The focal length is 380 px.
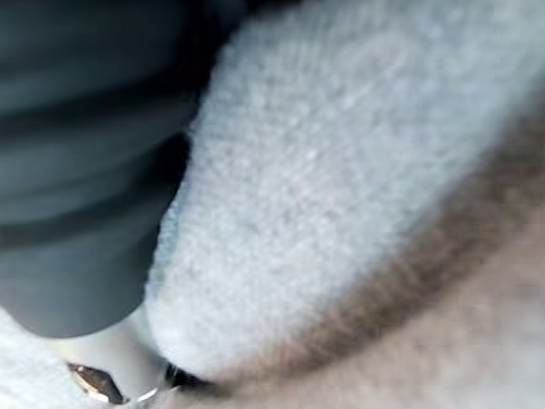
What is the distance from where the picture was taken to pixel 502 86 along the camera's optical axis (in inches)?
1.95

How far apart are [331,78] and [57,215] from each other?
5.3 centimetres

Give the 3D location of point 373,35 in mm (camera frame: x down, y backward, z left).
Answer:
(-32, -76, -19)

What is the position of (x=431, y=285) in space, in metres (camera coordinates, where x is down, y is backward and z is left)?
(0.011, -0.051, -0.021)

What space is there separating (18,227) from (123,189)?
0.062ft

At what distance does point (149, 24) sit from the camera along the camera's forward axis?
0.172 ft

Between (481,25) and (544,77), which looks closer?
(544,77)

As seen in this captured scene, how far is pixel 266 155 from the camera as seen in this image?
74 millimetres

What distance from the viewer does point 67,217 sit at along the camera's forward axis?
2.53 inches

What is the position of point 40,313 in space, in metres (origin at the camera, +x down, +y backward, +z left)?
(0.024, -0.078, 0.050)

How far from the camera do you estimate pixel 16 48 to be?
0.04m

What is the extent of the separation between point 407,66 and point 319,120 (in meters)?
0.01

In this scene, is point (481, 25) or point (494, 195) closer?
point (494, 195)

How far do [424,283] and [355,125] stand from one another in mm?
25

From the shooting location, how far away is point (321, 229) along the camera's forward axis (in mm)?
64

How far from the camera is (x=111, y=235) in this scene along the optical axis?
2.71 inches

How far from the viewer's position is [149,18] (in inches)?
2.04

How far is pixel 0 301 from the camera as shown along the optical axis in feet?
0.24

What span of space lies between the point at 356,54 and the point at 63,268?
68 millimetres

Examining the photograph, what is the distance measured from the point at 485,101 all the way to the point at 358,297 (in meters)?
0.03
